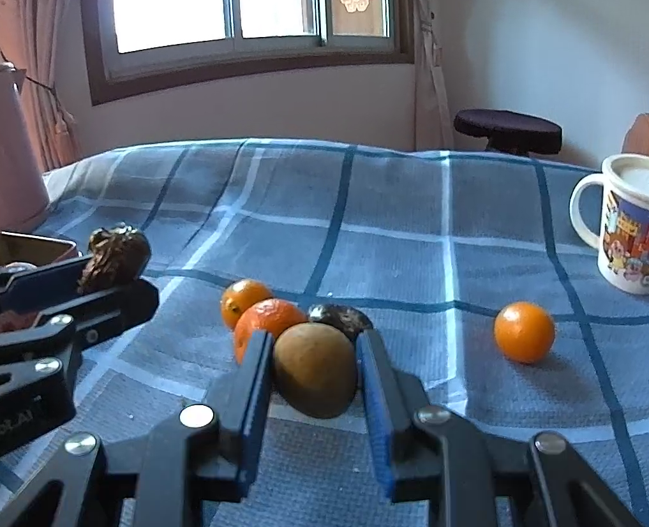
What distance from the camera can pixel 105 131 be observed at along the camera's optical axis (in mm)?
1076

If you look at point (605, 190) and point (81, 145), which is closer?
point (605, 190)

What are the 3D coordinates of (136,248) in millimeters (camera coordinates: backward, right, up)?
(-147, -77, 5)

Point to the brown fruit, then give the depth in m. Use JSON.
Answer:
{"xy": [314, 368], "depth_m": 0.104}

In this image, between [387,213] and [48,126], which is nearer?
[387,213]

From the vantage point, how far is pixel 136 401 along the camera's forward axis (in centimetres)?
19.5

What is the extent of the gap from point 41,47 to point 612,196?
1243mm

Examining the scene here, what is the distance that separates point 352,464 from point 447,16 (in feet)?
8.971

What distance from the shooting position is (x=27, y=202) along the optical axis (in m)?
0.405

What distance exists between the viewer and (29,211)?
0.408m

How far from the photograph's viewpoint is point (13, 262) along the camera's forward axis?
12.24 inches

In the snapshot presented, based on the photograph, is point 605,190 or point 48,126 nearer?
point 605,190

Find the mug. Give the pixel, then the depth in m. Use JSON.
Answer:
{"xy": [637, 226], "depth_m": 0.230}

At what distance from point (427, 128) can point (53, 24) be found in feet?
7.053

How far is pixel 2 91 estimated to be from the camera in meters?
0.330

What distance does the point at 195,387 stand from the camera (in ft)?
0.683

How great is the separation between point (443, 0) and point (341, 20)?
34.14 inches

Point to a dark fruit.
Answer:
[342,318]

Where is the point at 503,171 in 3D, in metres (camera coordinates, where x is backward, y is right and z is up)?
(-0.363, 0.184, 0.092)

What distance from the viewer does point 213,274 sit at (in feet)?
1.002
